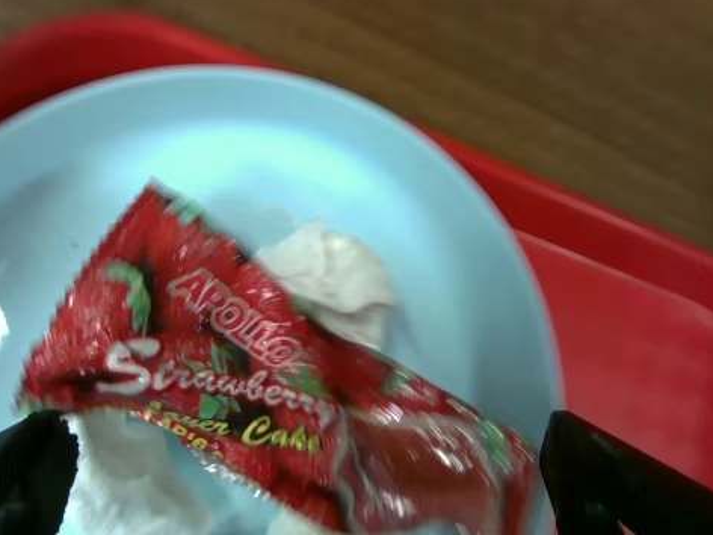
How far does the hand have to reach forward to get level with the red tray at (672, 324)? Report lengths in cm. 9 cm
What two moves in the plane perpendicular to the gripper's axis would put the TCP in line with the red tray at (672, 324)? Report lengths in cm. Right: 14 cm, then down: 3 cm
